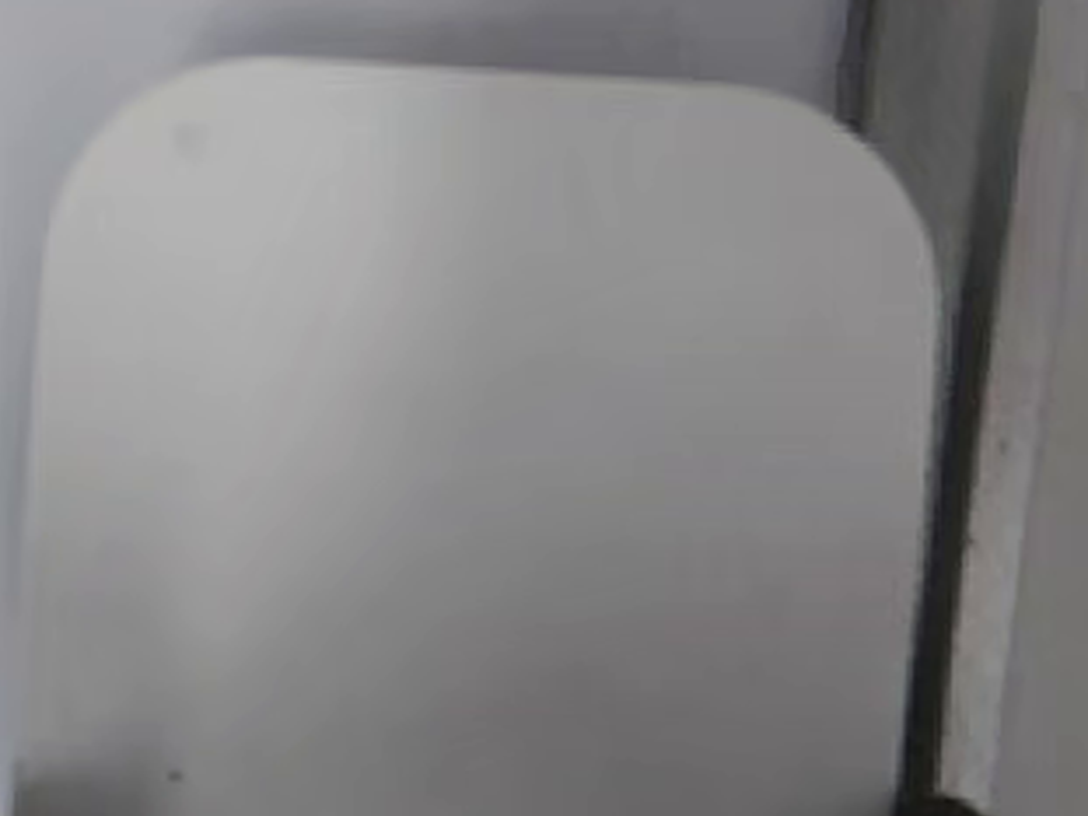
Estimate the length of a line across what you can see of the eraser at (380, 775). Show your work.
Actual span ≈ 5.8 cm
Edges: (18, 752), (887, 809)
Span in pixels = √((887 − 18)² + (809 − 752)²) = 871 px
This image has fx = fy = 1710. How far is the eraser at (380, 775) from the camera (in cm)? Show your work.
Distance from the camera = focal length × actual span / span in pixels = 1710 × 5.8 / 871 = 11.4 cm
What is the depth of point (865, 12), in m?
0.150
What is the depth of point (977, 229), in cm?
15.2
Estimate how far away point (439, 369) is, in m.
0.113
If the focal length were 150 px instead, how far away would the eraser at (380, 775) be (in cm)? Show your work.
Distance from the camera = focal length × actual span / span in pixels = 150 × 5.8 / 871 = 1.0 cm
